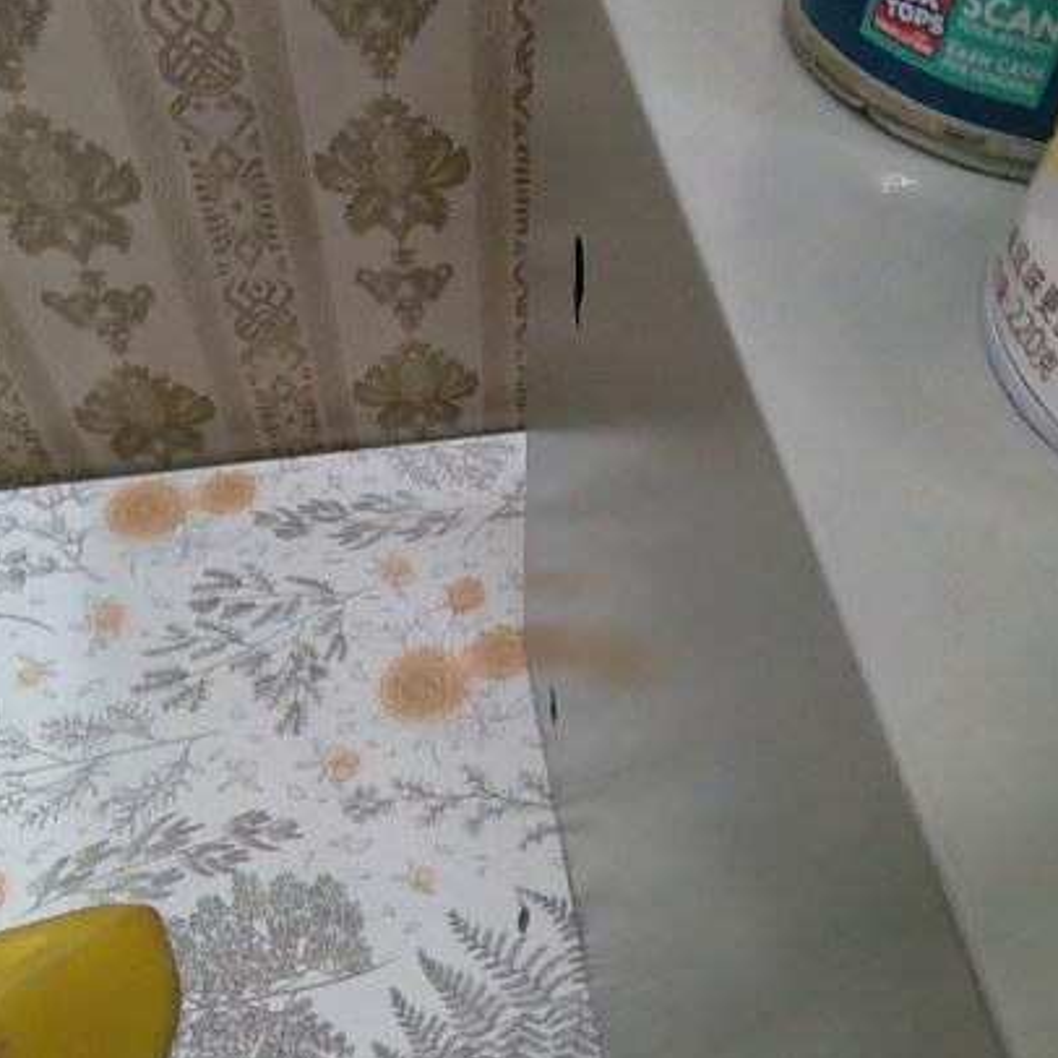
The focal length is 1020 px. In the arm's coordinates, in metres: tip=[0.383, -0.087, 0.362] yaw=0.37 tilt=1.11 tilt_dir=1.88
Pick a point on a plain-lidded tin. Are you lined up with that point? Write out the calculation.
Plain-lidded tin: pixel (960, 45)
Spot straight below the gripper: below the picture
Error right in the picture: about 0.042 m
Error up in the picture: about 0.127 m
Picture right, in the arm's axes = (cos(yaw), sin(yaw)) = (cos(0.37), sin(0.37)) = (0.932, 0.362)
Picture up, in the arm's axes = (-sin(yaw), cos(yaw)) = (-0.362, 0.932)
Move = error right * picture right + error up * picture up = 0.042 * (0.932, 0.362) + 0.127 * (-0.362, 0.932) = (-0.007, 0.134) m
New position = tip + move = (0.383, -0.087) + (-0.007, 0.134) = (0.376, 0.047) m
Distance to move = sqrt((-0.007)^2 + 0.134^2) = 0.134 m
Lined up (within 0.02 m)? 0.134 >= 0.02, so no
